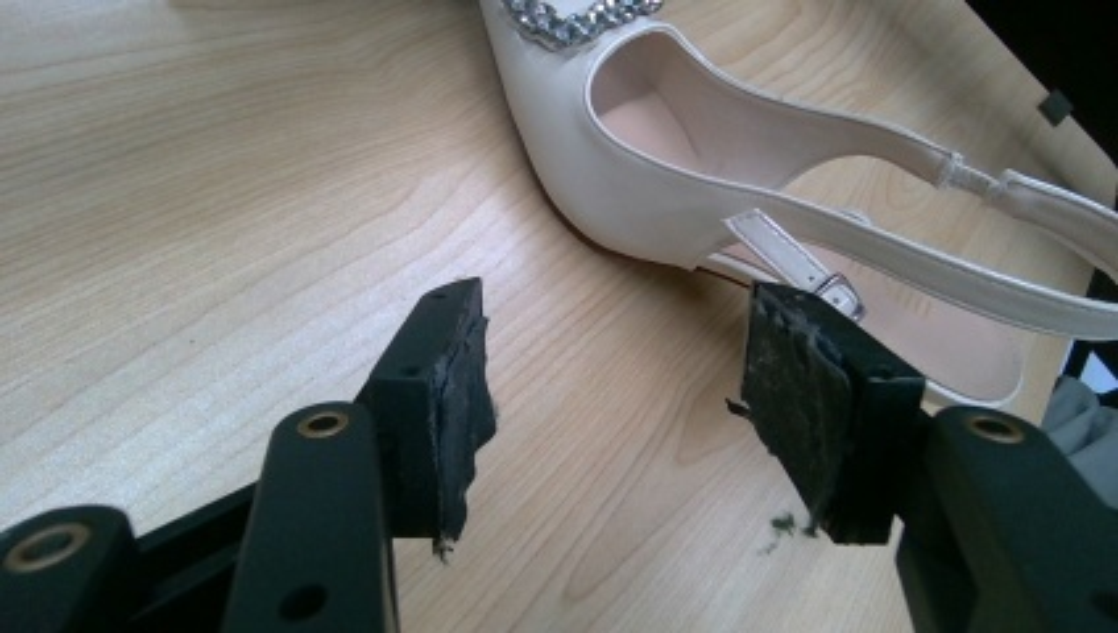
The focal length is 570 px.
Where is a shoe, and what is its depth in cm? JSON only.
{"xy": [626, 178], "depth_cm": 18.3}
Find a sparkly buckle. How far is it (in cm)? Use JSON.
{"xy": [557, 32], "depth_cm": 19.2}
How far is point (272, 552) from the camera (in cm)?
5.2
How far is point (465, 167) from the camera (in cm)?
20.7
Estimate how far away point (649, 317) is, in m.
0.21
